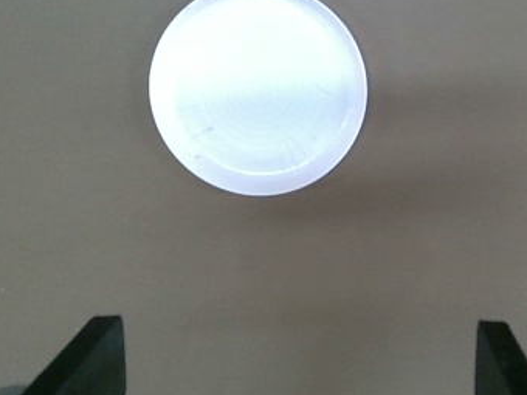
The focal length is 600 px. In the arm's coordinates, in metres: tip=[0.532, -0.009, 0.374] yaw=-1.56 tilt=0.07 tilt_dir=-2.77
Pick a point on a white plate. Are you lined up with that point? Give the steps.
White plate: at (258, 89)
Spot straight below the gripper: (318, 109)
Error right in the picture: about -0.053 m
Error up in the picture: about 0.019 m
Picture right, in the arm's axes = (cos(yaw), sin(yaw)) = (cos(-1.56), sin(-1.56)) = (0.011, -1.000)
Picture up, in the arm's axes = (-sin(yaw), cos(yaw)) = (1.000, 0.011)
Move = error right * picture right + error up * picture up = -0.053 * (0.011, -1.000) + 0.019 * (1.000, 0.011) = (0.018, 0.053) m
Target = tip + move = (0.532, -0.009) + (0.018, 0.053) = (0.550, 0.044) m
Length of the move = sqrt(0.018^2 + 0.053^2) = 0.056 m
Lined up (within 0.02 m)? 0.056 >= 0.02, so no
